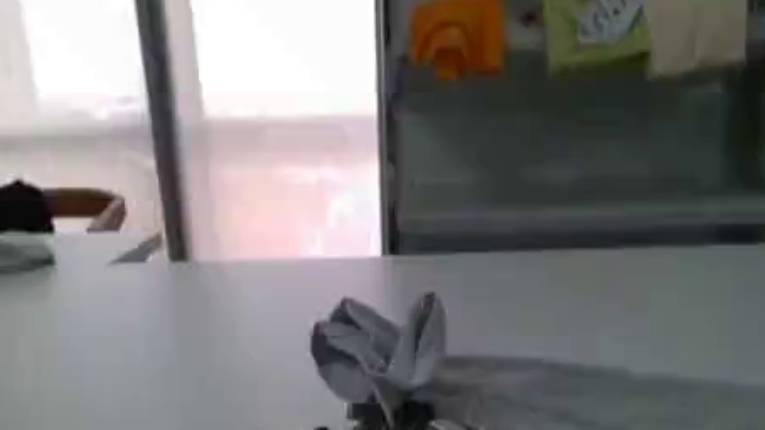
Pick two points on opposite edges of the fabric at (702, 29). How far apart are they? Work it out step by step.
Actual size ≈ 18.4 cm
Edge pixels: (649, 34), (745, 26)
Size in the image = √((745 - 649)² + (34 - 26)²) = 96 px
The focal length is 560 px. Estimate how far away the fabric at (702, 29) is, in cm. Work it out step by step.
Depth = focal length × actual size / size in the image = 560 × 18.4 / 96 = 107.3 cm
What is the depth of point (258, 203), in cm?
178.0
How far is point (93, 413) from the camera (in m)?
0.336
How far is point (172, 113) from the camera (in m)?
1.729
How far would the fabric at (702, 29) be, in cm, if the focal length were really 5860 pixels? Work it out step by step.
Depth = focal length × actual size / size in the image = 5860 × 18.4 / 96 = 1123.2 cm
